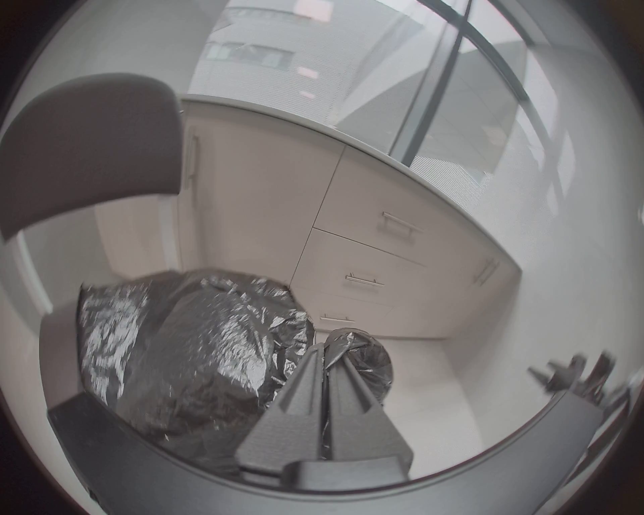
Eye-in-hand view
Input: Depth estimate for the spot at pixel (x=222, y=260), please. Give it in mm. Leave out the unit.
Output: 490
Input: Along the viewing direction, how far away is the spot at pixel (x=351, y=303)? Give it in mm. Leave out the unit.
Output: 658
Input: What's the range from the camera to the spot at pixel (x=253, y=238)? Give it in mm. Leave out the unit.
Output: 460
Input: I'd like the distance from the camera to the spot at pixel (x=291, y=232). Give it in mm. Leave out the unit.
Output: 461
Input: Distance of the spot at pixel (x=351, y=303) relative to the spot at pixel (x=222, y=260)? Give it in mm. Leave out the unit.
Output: 482
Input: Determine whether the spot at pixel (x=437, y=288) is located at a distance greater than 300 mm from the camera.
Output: Yes
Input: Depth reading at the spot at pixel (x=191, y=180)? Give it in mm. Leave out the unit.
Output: 344
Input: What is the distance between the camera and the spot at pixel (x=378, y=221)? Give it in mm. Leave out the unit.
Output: 463
